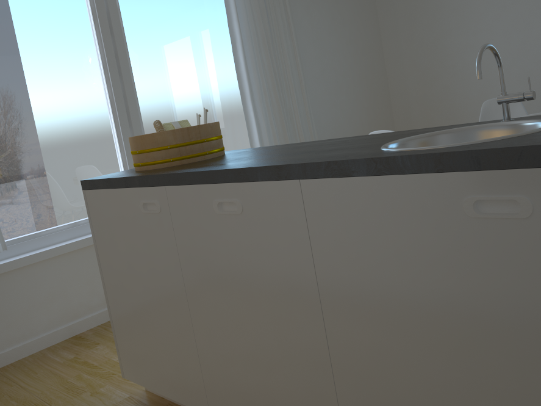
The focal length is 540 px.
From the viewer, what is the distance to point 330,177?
4.19 ft

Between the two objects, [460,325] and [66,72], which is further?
[66,72]

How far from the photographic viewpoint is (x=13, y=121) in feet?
10.1

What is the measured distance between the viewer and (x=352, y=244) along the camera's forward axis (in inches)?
50.2

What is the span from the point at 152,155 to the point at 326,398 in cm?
110

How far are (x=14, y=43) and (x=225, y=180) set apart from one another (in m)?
2.21

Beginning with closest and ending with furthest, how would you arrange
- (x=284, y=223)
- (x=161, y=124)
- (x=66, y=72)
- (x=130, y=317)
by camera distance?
(x=284, y=223)
(x=130, y=317)
(x=161, y=124)
(x=66, y=72)

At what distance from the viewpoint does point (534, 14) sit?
176 inches

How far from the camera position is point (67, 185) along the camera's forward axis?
130 inches

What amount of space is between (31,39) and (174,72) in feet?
3.31

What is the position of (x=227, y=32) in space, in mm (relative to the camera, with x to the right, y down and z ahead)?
(-338, -1350, 4193)

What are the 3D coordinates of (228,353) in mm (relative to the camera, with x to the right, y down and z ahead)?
(-133, 472, 1740)

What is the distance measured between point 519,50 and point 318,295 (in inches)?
163

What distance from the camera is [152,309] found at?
79.6 inches

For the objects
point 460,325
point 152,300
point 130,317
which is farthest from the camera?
point 130,317

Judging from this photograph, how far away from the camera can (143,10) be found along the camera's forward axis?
3662mm

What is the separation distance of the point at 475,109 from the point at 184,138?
3790 mm

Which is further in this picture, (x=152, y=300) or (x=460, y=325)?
(x=152, y=300)

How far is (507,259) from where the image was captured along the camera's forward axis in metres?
1.02

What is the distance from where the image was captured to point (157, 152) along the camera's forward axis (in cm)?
205

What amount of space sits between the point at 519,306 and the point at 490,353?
5.0 inches

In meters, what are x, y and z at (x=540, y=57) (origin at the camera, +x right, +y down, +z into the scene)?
(2.31, -1.24, 4.52)
